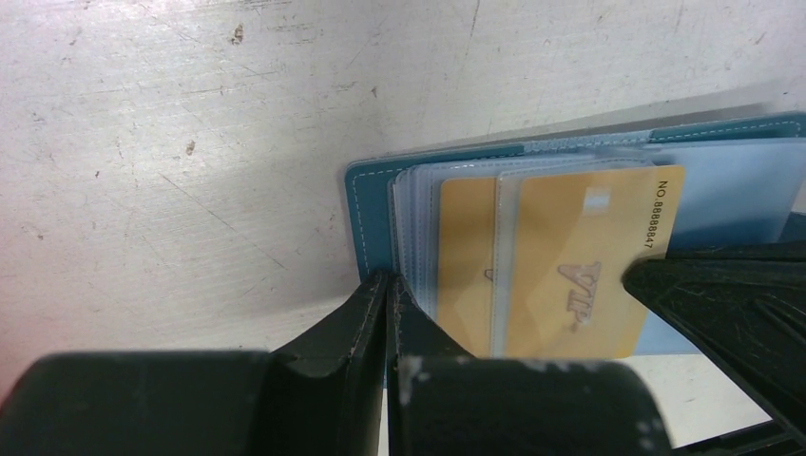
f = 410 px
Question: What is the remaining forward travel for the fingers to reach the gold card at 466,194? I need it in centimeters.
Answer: approx. 1.2 centimeters

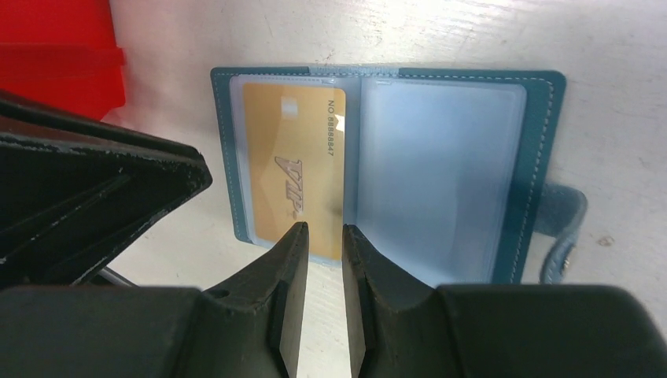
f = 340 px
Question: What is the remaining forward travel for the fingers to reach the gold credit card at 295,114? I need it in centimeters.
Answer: approx. 5.3 centimeters

